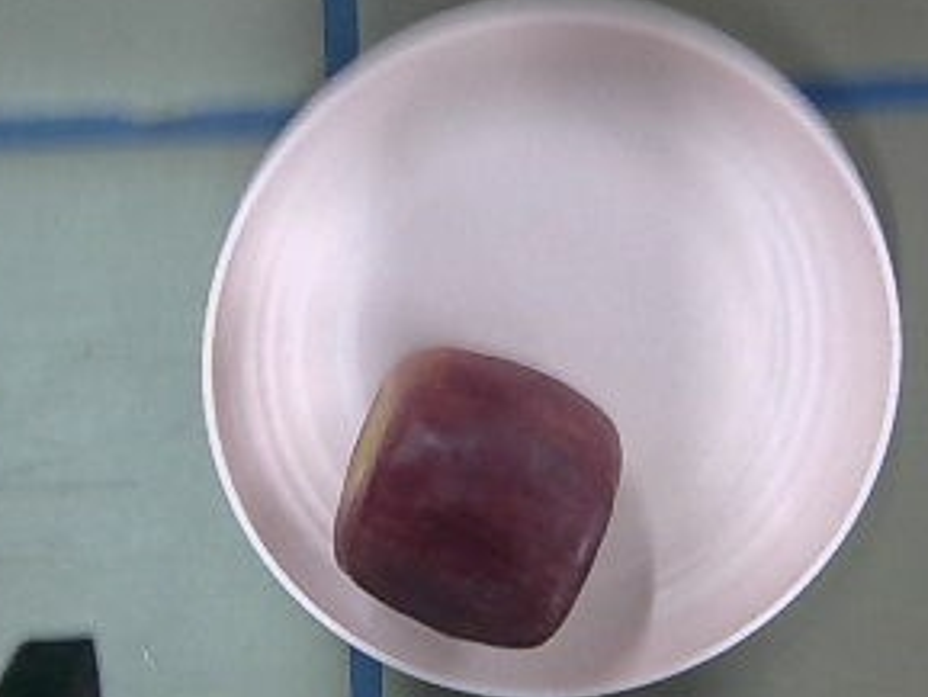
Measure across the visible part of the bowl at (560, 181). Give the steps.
Actual size ≈ 19.7 cm
Edges: (203, 346), (900, 346)
Apparent size = 900 − 203 = 697 px
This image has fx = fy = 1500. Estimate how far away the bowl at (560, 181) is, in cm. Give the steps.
Distance from the camera = focal length × actual size ÷ apparent size = 1500 × 19.7 ÷ 697 = 42.4 cm
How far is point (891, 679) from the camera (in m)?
0.479
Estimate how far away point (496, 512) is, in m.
0.376
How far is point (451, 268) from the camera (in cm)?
44.2
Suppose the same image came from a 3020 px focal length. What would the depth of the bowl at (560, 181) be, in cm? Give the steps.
Distance from the camera = focal length × actual size ÷ apparent size = 3020 × 19.7 ÷ 697 = 85.4 cm
